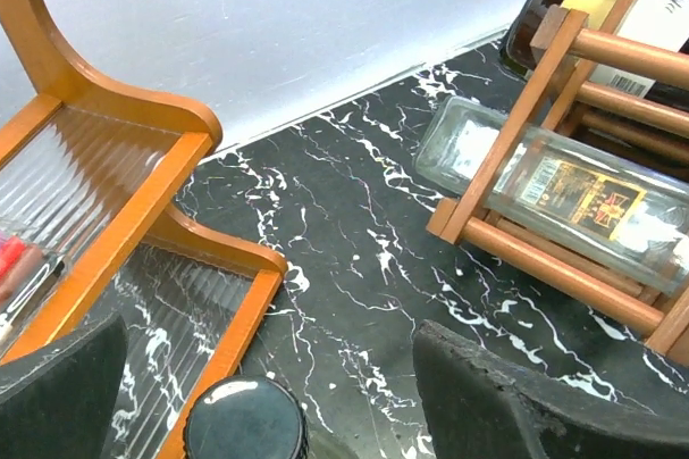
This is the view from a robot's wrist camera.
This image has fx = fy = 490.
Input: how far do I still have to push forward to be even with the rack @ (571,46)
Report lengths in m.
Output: About 0.152 m along the axis.
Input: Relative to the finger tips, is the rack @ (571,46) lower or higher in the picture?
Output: In the picture, the rack @ (571,46) appears higher than the finger tips.
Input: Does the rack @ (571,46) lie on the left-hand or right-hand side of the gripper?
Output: Looks like right.
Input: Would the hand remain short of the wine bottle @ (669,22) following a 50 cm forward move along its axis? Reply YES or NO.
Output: NO
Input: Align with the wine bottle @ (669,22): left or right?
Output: Right for the wine bottle @ (669,22).
